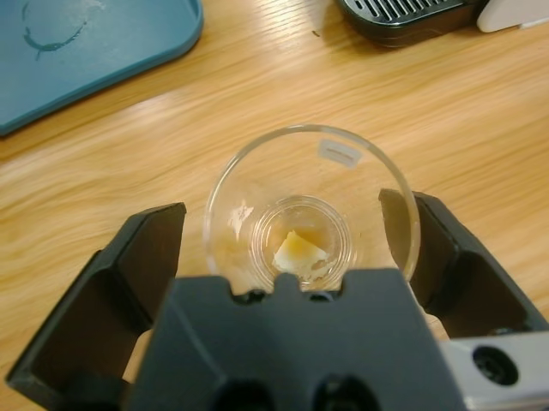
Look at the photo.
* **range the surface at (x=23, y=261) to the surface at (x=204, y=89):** 6.8 in
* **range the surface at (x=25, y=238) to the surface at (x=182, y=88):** 6.0 in
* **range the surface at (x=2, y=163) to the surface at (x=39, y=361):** 8.5 in
